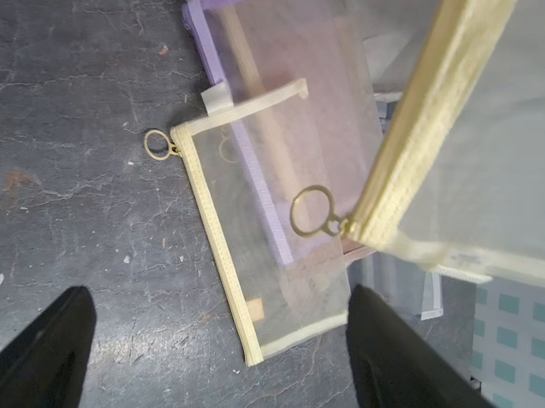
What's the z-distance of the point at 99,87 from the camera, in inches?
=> It's about 8.0 inches away.
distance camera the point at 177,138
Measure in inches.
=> I'd say 9.4 inches.
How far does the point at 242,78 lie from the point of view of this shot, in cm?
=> Maybe 26.1 centimeters.
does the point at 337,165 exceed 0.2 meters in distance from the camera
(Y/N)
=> Y
